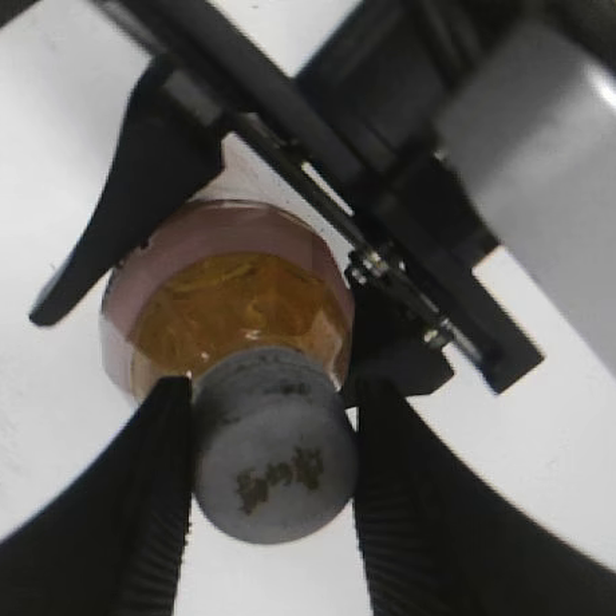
Is the cap @ (273,462) less than 3cm away from the gripper tips or not? Answer: Yes.
